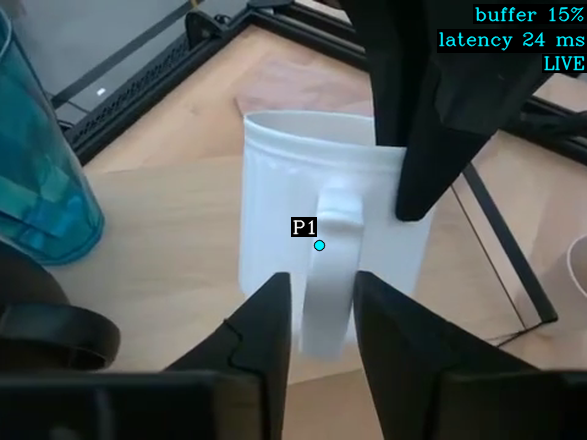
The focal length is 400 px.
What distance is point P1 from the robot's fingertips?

14 millimetres

